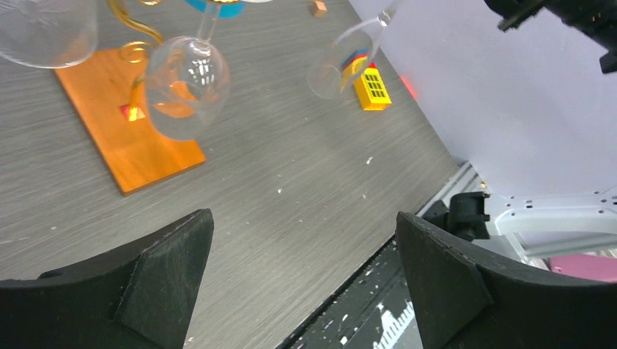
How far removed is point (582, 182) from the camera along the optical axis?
702 millimetres

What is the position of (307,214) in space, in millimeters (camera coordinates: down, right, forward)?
(68, -2, 550)

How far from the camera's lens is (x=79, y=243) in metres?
0.375

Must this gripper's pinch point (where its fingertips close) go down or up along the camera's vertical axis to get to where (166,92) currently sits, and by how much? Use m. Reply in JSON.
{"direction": "up", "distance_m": 0.085}

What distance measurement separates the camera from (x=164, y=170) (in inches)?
17.21

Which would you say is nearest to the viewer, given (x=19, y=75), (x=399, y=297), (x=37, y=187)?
(x=37, y=187)

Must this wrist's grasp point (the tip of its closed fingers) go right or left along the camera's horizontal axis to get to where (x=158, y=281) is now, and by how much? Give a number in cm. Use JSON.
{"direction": "left", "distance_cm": 4.2}

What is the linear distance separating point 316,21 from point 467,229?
1.900 ft

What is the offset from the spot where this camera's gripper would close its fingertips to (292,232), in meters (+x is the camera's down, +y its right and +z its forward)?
(0.077, -0.023, 0.374)

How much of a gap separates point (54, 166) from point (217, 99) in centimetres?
27.0

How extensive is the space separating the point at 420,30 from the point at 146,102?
74.8cm

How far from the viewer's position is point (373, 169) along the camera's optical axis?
675mm

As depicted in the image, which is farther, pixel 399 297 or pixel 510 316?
pixel 399 297

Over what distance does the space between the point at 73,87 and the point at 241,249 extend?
31.8 cm

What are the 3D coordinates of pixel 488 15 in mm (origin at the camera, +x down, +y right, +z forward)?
(-354, 399, 690)

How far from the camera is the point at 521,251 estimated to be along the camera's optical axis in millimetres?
769

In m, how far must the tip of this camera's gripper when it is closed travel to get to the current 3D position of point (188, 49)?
0.166

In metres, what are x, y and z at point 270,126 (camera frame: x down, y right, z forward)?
(-0.089, -0.070, 0.579)

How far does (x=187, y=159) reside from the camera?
45.9 cm

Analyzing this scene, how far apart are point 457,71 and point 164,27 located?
0.670 m

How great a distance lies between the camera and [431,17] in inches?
30.33

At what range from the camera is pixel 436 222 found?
2.117ft

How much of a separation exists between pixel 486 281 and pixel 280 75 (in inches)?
24.26

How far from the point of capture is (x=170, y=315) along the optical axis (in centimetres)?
10.3

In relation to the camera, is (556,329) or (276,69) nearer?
(556,329)

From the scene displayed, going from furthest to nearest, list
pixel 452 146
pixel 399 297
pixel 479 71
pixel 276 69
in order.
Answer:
pixel 452 146 → pixel 479 71 → pixel 276 69 → pixel 399 297

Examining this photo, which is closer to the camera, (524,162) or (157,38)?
(157,38)
